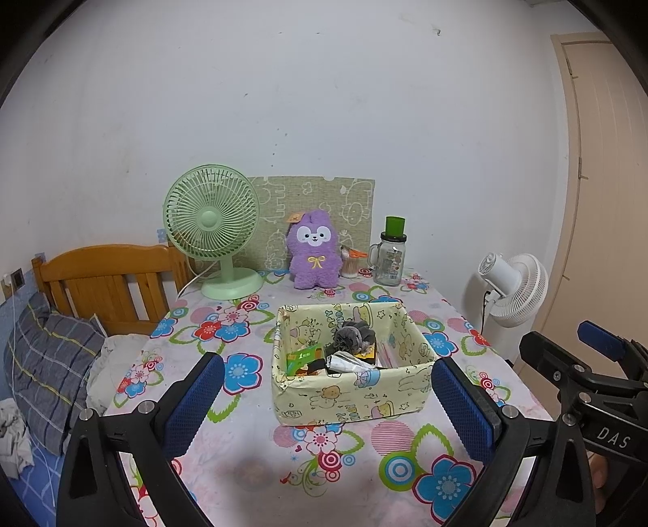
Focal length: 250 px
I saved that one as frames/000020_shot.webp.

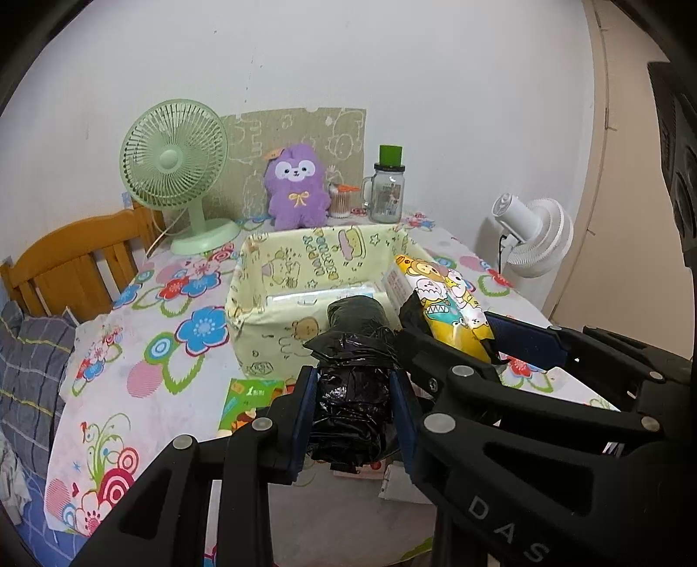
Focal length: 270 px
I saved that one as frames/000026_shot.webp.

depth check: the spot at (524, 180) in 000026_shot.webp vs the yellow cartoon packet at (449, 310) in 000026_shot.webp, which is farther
The spot at (524, 180) in 000026_shot.webp.
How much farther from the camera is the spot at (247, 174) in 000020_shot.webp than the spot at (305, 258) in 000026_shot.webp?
0.315 m.
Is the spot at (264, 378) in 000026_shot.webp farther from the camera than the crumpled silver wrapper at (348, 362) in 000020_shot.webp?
Nope.
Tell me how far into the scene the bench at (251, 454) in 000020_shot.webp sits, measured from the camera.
0.241 m.
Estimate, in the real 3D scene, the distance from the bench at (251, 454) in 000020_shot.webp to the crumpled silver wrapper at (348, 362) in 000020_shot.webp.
0.171 m.
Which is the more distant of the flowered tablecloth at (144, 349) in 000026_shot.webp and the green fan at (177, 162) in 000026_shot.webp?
The green fan.
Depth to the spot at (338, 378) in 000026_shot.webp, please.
0.116 m.
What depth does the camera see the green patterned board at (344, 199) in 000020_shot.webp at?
0.713 m.
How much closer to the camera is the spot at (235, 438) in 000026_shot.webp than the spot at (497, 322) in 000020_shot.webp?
0.692 m.
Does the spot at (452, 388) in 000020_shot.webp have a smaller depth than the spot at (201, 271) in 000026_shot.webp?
Yep.
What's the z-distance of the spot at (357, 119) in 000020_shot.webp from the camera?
0.612 m.
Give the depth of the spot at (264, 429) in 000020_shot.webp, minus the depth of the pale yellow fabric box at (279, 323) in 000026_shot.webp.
0.086 m.
